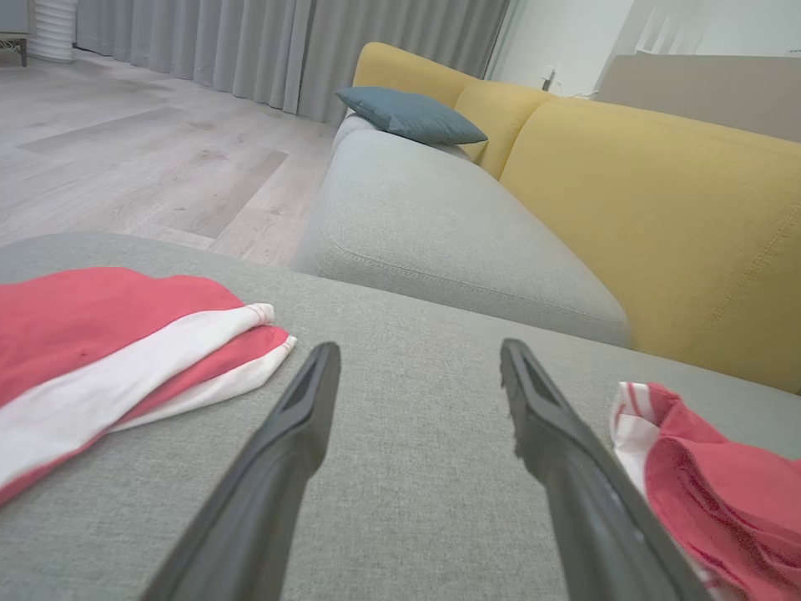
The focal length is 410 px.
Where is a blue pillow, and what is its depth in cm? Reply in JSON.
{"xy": [411, 115], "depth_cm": 152.6}
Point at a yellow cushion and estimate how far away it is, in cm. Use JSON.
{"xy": [741, 234], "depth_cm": 59.1}
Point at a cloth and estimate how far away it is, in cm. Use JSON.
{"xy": [37, 364], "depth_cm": 18.2}
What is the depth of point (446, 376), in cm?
30.1
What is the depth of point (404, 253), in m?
0.583
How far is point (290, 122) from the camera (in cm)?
291.6
